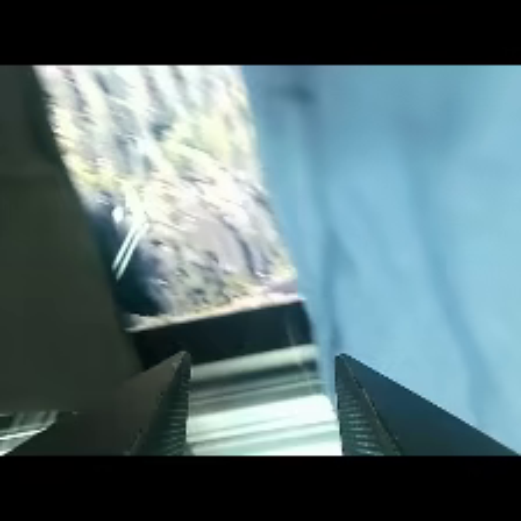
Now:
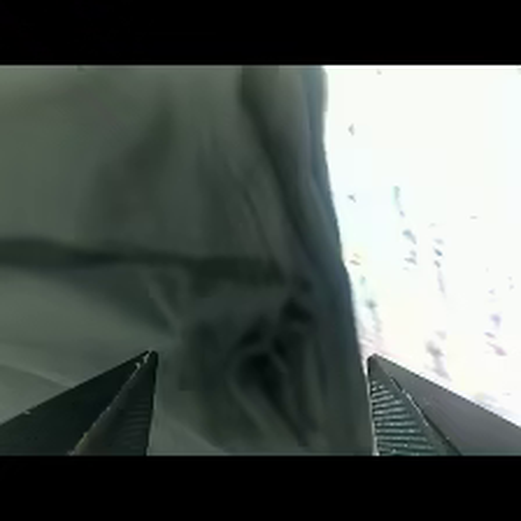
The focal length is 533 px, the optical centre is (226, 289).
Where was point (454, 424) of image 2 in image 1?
on the gripper
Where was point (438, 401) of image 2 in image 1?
on the gripper
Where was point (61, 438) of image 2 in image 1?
on the gripper
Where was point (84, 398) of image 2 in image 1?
on the gripper
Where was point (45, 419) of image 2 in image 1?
on the gripper
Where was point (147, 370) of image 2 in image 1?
on the gripper
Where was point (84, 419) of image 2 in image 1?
on the gripper
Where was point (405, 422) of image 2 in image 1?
on the gripper
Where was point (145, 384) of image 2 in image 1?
on the gripper
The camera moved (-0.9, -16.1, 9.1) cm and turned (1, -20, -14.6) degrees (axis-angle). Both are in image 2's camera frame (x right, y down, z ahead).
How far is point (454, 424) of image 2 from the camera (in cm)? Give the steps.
In image 1: it moves with the camera, so can't triangulate
Estimated depth ≈ 11.6 cm
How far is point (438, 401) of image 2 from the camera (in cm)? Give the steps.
In image 1: it moves with the camera, so can't triangulate
Estimated depth ≈ 12.9 cm
